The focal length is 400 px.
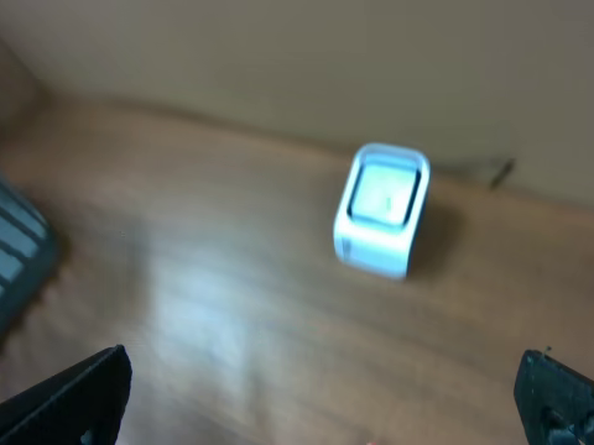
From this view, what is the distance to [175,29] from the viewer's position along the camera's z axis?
547 mm

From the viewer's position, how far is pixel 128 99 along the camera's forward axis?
76.7 centimetres

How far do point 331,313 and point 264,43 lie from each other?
0.338 metres

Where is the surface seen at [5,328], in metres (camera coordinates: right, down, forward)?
(-0.394, 0.144, 0.567)

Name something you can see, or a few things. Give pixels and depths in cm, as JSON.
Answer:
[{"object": "scanner", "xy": [383, 207], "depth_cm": 44.8}]

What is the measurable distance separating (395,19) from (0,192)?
0.514 metres

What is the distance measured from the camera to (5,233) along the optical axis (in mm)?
532

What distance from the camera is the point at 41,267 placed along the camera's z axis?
1.963 feet

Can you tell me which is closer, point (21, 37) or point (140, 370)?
point (140, 370)

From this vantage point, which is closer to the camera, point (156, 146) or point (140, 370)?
point (140, 370)

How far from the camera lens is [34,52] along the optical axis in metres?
0.773

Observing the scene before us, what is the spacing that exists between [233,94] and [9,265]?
15.04 inches

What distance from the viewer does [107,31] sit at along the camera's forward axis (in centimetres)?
62.2

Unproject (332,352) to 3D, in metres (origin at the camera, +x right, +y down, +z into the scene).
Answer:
(0.040, 0.145, 0.446)

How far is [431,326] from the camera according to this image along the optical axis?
435 mm

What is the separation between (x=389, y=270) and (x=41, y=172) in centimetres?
64.2

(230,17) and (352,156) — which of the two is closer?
(230,17)

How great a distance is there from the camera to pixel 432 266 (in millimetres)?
473
